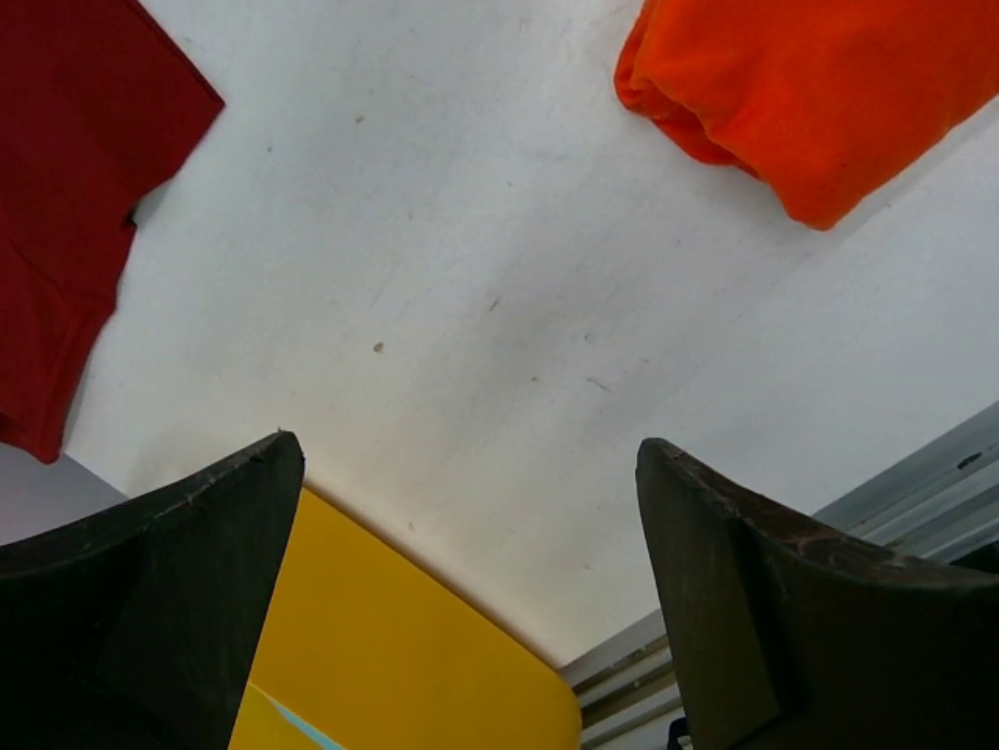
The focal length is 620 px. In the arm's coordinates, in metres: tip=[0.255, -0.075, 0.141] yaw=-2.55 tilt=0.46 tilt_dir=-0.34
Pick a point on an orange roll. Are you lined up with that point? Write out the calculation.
Orange roll: at (812, 86)
Going straight down, the gripper lands at: (566, 274)
Error right in the image: about 0.071 m
Error up in the image: about 0.077 m
Image right, in the arm's axes = (cos(yaw), sin(yaw)) = (cos(-2.55), sin(-2.55)) = (-0.830, -0.558)
Image up, in the arm's axes = (-sin(yaw), cos(yaw)) = (0.558, -0.830)
Move = error right * image right + error up * image up = 0.071 * (-0.830, -0.558) + 0.077 * (0.558, -0.830) = (-0.016, -0.104) m
Target = tip + move = (0.255, -0.075) + (-0.016, -0.104) = (0.239, -0.179) m
Distance to move = sqrt((-0.016)^2 + (-0.104)^2) = 0.105 m
Lined up (within 0.02 m)? 0.105 >= 0.02, so no
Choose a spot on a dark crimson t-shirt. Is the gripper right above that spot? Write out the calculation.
Dark crimson t-shirt: at (71, 203)
Going straight down, the gripper lands at: (566, 274)
Error right in the image: about -0.252 m
Error up in the image: about 0.016 m
Image right, in the arm's axes = (cos(yaw), sin(yaw)) = (cos(-2.55), sin(-2.55)) = (-0.830, -0.558)
Image up, in the arm's axes = (-sin(yaw), cos(yaw)) = (0.558, -0.830)
Move = error right * image right + error up * image up = -0.252 * (-0.830, -0.558) + 0.016 * (0.558, -0.830) = (0.218, 0.127) m
Target = tip + move = (0.255, -0.075) + (0.218, 0.127) = (0.473, 0.052) m
Distance to move = sqrt(0.218^2 + 0.127^2) = 0.252 m
Lined up (within 0.02 m)? 0.252 >= 0.02, so no
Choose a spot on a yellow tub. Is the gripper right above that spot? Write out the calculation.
Yellow tub: at (406, 641)
Going straight down, the gripper lands at: (566, 274)
Error right in the image: about -0.066 m
Error up in the image: about -0.197 m
Image right, in the arm's axes = (cos(yaw), sin(yaw)) = (cos(-2.55), sin(-2.55)) = (-0.830, -0.558)
Image up, in the arm's axes = (-sin(yaw), cos(yaw)) = (0.558, -0.830)
Move = error right * image right + error up * image up = -0.066 * (-0.830, -0.558) + (-0.197) * (0.558, -0.830) = (-0.055, 0.200) m
Target = tip + move = (0.255, -0.075) + (-0.055, 0.200) = (0.200, 0.125) m
Distance to move = sqrt((-0.055)^2 + 0.200^2) = 0.207 m
Lined up (within 0.02 m)? 0.207 >= 0.02, so no
